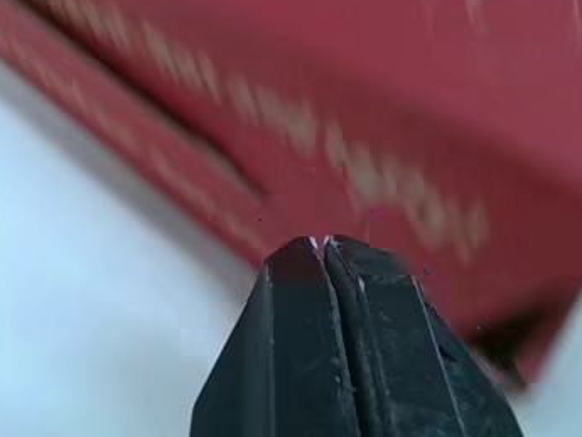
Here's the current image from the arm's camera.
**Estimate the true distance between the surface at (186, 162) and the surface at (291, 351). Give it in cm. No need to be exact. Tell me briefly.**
Best guess: 11 cm.

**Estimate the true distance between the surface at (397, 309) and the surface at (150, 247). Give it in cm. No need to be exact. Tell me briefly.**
Best guess: 14 cm.

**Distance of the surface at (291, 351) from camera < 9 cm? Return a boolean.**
true

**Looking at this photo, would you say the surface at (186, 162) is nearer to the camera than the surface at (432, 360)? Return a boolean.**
false

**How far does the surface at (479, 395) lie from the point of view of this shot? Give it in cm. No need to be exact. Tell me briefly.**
Roughly 7 cm.

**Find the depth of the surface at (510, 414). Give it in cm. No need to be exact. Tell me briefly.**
7 cm, roughly.

